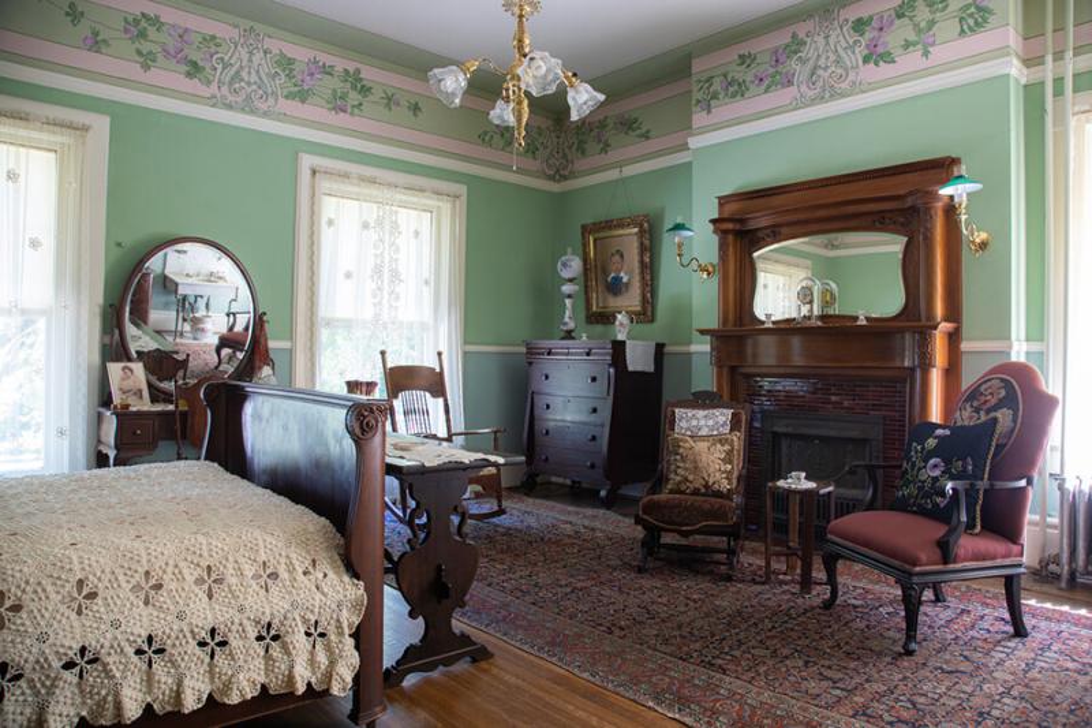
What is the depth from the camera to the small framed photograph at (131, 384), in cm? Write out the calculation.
Opposite edges: (129, 361), (129, 407)
Real span parallel to the image plane ~ 28.7 cm
Span in the image = 407 - 361 = 46 px
Focal length ~ 740 px
Depth = focal length * real span / span in the image = 740 * 28.7 / 46 = 461.7 cm
